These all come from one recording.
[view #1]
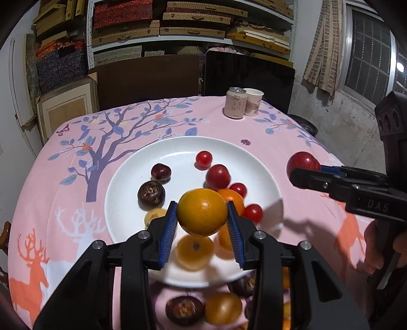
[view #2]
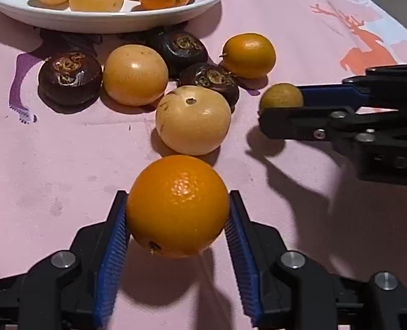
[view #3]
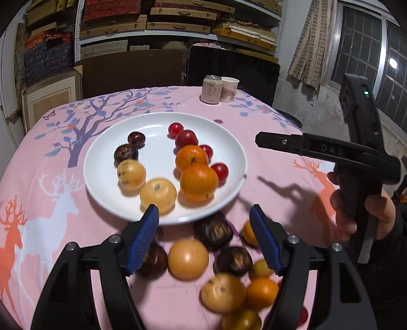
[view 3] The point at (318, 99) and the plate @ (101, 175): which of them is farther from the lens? The point at (318, 99).
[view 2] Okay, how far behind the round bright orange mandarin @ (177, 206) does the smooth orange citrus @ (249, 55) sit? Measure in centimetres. Depth difference is 11.8 cm.
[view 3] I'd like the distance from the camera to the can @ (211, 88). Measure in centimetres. Roughly 47.3 cm.
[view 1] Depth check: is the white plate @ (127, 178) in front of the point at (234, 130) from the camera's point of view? Yes
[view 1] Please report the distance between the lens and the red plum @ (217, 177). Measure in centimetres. It's about 22.6 cm away.
